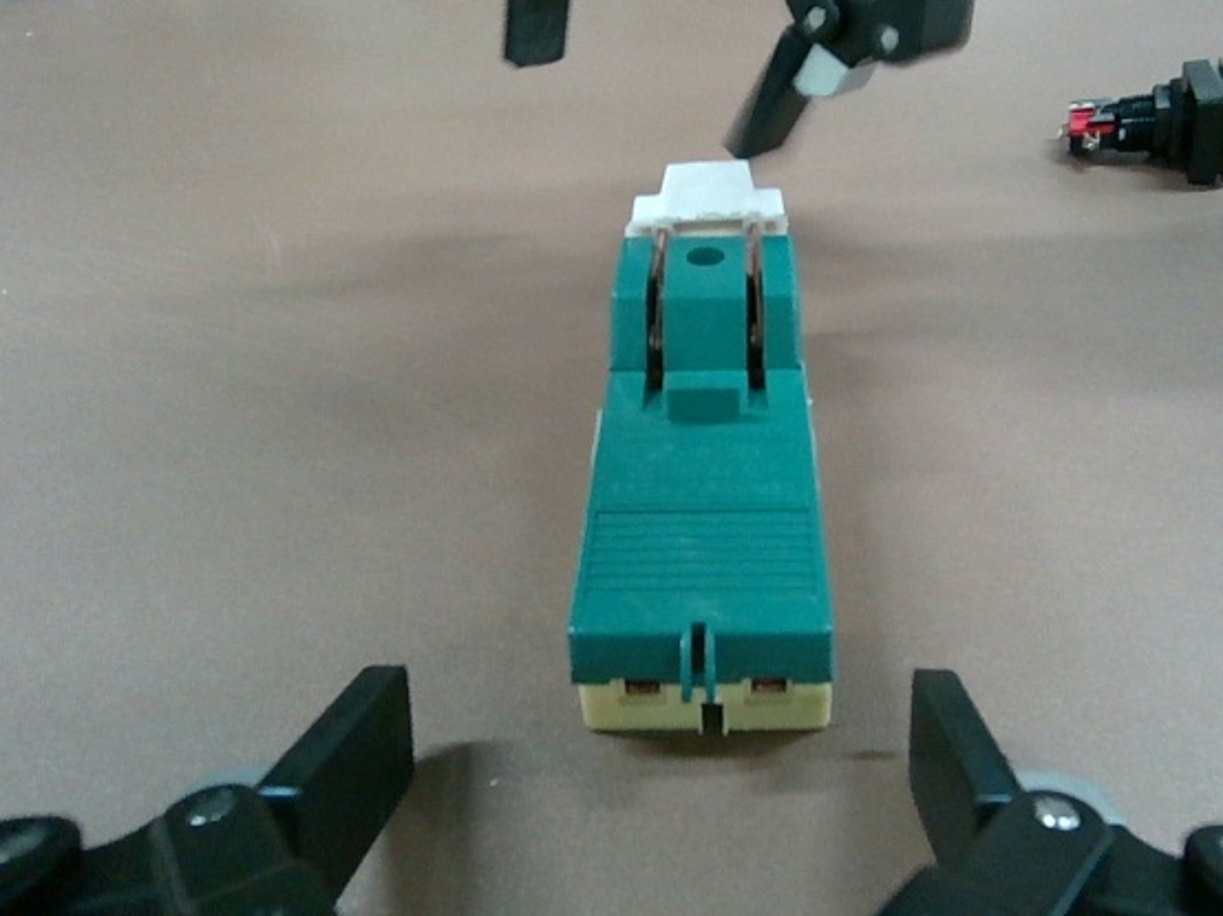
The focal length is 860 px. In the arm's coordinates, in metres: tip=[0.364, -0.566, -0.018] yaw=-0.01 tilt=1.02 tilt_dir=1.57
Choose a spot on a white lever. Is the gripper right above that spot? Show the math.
White lever: pixel (711, 197)
Going straight down, the gripper lands at: (659, 719)
Error right in the picture ≈ 0.012 m
Error up in the picture ≈ 0.106 m
Picture right, in the arm's axes = (cos(yaw), sin(yaw)) = (cos(-0.01), sin(-0.01)) = (1.000, -0.010)
Picture up, in the arm's axes = (-sin(yaw), cos(yaw)) = (0.010, 1.000)
Move = error right × picture right + error up × picture up = 0.012 × (1.000, -0.010) + 0.106 × (0.010, 1.000) = (0.013, 0.106) m
Target = tip + move = (0.364, -0.566) + (0.013, 0.106) = (0.377, -0.460) m
Length of the move = √(0.013² + 0.106²) = 0.107 m
Lined up (within 0.02 m)? 0.107 ≥ 0.02, so no
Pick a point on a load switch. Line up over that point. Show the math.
Load switch: pixel (707, 473)
Going straight down, the gripper lands at: (659, 719)
Error right in the picture ≈ 0.010 m
Error up in the picture ≈ 0.024 m
Picture right, in the arm's axes = (cos(yaw), sin(yaw)) = (cos(-0.01), sin(-0.01)) = (1.000, -0.010)
Picture up, in the arm's axes = (-sin(yaw), cos(yaw)) = (0.010, 1.000)
Move = error right × picture right + error up × picture up = 0.010 × (1.000, -0.010) + 0.024 × (0.010, 1.000) = (0.010, 0.024) m
Target = tip + move = (0.364, -0.566) + (0.010, 0.024) = (0.374, -0.542) m
Length of the move = √(0.010² + 0.024²) = 0.026 m
Lined up to begin with (within 0.02 m)? 0.026 ≥ 0.02, so no
